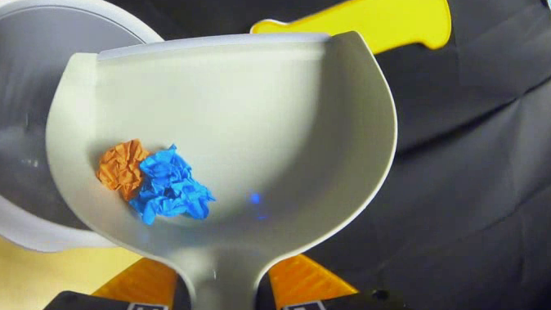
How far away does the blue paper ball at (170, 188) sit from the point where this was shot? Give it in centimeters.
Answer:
13.6 cm
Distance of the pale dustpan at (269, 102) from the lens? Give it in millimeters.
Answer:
161 mm
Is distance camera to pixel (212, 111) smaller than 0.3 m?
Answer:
Yes
